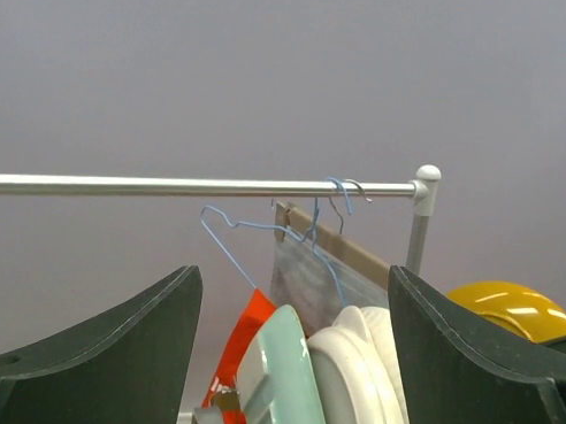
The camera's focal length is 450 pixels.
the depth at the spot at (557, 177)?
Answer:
83.2 centimetres
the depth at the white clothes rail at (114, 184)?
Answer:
44.6 centimetres
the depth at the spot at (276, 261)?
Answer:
67.2 centimetres
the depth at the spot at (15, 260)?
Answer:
72.9 centimetres
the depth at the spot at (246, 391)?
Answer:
39.9 centimetres
